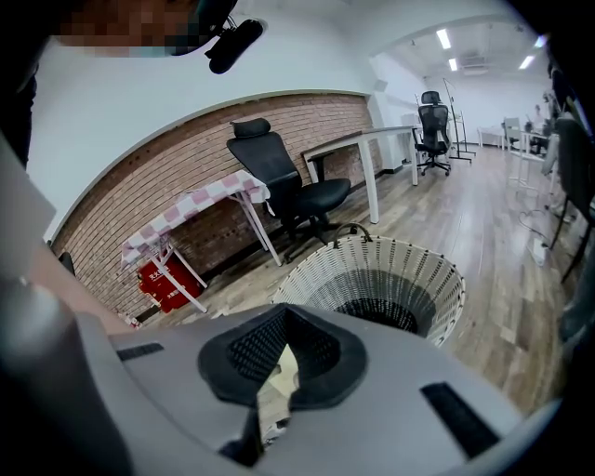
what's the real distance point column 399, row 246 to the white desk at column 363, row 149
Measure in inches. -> 33.3 inches.
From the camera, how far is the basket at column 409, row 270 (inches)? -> 13.0 inches.
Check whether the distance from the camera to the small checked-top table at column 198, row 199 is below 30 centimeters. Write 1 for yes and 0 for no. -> 0
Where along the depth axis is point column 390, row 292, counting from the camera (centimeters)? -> 42.4 centimeters.
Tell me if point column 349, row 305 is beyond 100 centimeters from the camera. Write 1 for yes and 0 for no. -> 0
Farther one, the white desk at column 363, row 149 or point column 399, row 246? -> The white desk at column 363, row 149.
